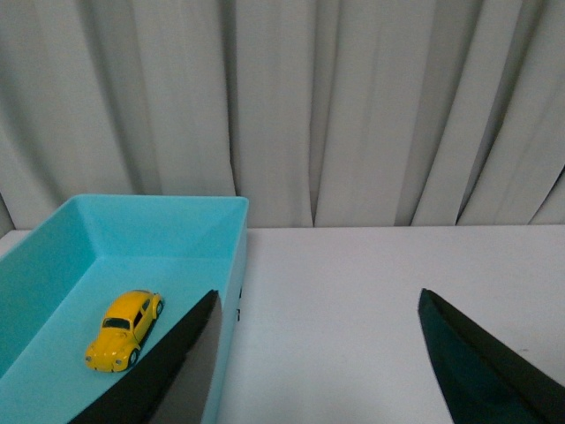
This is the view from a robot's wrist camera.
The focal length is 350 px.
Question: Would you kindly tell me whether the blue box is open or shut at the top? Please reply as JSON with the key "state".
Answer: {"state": "open"}

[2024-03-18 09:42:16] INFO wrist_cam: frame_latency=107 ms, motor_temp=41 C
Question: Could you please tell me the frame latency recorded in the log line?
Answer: The recorded frame latency is 107 ms.

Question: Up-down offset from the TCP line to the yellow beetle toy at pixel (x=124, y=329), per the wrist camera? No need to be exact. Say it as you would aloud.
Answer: Twenty-one centimetres down

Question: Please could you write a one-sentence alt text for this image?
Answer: A yellow toy car sits inside a blue box on a white table, with pale curtains behind and dark gripper fingers at the bottom edge.

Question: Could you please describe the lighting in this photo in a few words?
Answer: Soft, fairly even indoor lighting

